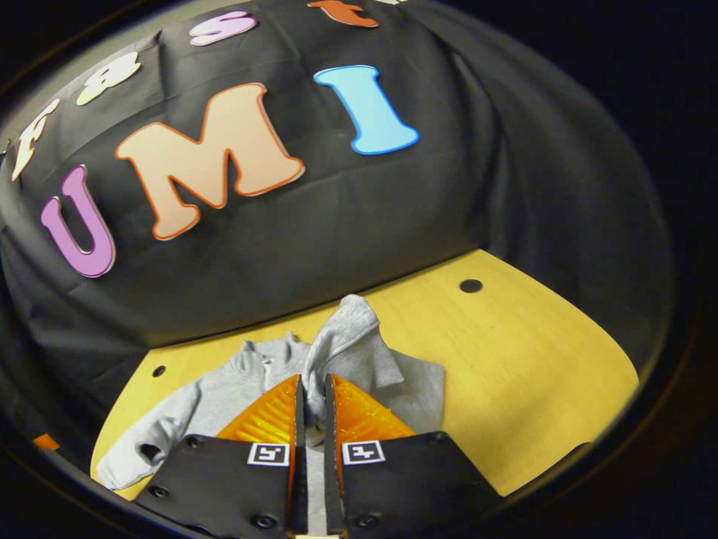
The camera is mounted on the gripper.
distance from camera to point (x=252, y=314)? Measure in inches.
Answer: 20.7 in.
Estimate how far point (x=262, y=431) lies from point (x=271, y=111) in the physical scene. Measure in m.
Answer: 0.573 m.
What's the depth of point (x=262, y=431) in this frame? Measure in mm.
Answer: 68 mm.
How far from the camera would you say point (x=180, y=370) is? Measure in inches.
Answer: 16.8 in.
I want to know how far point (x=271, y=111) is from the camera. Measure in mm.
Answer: 383 mm.
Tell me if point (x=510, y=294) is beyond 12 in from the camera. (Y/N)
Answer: Y.
